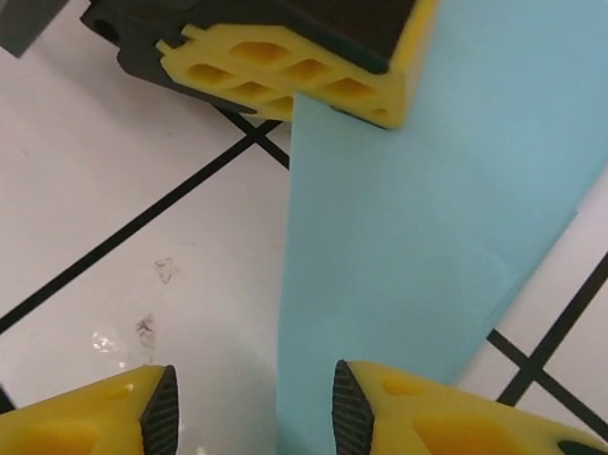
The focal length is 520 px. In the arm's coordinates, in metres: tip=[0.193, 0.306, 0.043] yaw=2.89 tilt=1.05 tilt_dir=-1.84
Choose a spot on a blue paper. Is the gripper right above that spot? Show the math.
Blue paper: pixel (421, 226)
Going straight down, the gripper lands at: (253, 428)
Gap right in the picture ≈ 0.048 m
Gap up in the picture ≈ 0.051 m
Picture right, in the arm's axes = (cos(yaw), sin(yaw)) = (cos(2.89), sin(2.89)) = (-0.969, 0.249)
Picture up, in the arm's axes = (-sin(yaw), cos(yaw)) = (-0.249, -0.969)
Move = gap right · picture right + gap up · picture up = 0.048 · (-0.969, 0.249) + 0.051 · (-0.249, -0.969) = (-0.059, -0.037) m
Goal = tip + move = (0.193, 0.306) + (-0.059, -0.037) = (0.134, 0.269) m
Distance to move = √((-0.059)² + (-0.037)²) = 0.070 m
Lined up (within 0.02 m)? 0.070 ≥ 0.02, so no
